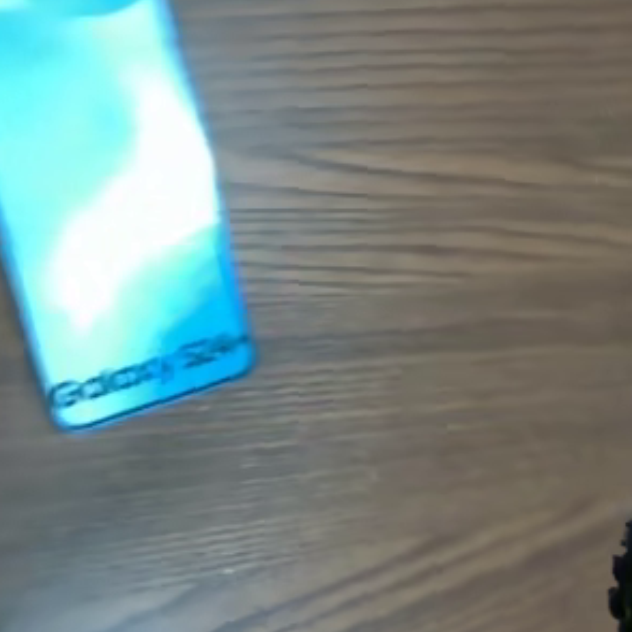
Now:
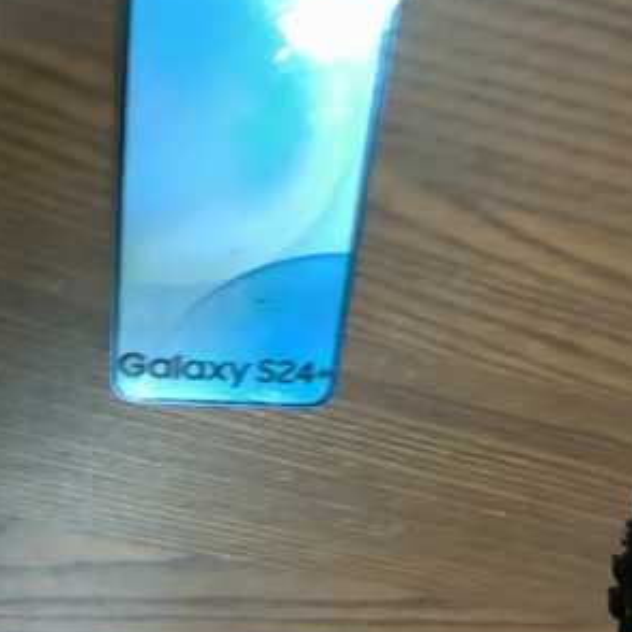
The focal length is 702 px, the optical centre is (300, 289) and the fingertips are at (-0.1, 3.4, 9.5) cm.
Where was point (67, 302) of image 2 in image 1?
out of view
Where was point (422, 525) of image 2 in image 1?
[393, 464]
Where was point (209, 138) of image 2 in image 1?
[60, 162]
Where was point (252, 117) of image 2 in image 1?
[89, 127]
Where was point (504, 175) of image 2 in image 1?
[312, 124]
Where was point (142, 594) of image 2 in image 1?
out of view
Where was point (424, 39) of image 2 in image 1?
[203, 38]
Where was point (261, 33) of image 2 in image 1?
[73, 63]
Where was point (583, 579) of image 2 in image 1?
[558, 460]
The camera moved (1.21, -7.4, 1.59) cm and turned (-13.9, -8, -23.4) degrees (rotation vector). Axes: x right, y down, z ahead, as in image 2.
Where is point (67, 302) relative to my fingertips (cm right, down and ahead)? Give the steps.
Same point in image 1: out of view, so can't triangulate
Depth ≈ 22.5 cm
Right of the camera = (x - centre x) × depth / focal length = (67 - 300) × 22.5 / 702 = -7.5 cm
Down from the camera = (y - centre y) × depth / focal length = (302 - 289) × 22.5 / 702 = 0.4 cm
From the fingertips = (right, down, depth) - fingertips = (-7.5, 0.4, 22.5) - (-0.1, 3.4, 9.5) = (-7.4, -3.0, 13.0) cm
Is that point where the fingertips would close? no
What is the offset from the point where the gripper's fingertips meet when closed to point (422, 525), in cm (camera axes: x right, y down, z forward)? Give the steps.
Same point in image 1: (393, 464)
Lens distortion: small
With the camera's turn undone = (393, 464) rotated by (13.9, 8, 23.4) degrees = (445, 338)
Disparity in y = 338 - 525 = -187 px
Pixels from centre = 338 - 289 = 49 px
Depth = (focal length × move down - pixels from centre × move ahead) / disparity = (702 × (-7.4) - 49 × 1.59) / (-187) = (-5194.8 - 77.91) / (-187) = -5272.71 / (-187) = 28.2 cm
Right of the camera = (x - centre x) × depth / focal length = (422 - 300) × 28.2 / 702 = 4.9 cm
Down from the camera = (y - centre y) × depth / focal length = (525 - 289) × 28.2 / 702 = 9.5 cm
From the fingertips = (right, down, depth) - fingertips = (4.9, 9.5, 28.2) - (-0.1, 3.4, 9.5) = (5.0, 6.1, 18.7) cm
Is that point where the fingertips would close? no
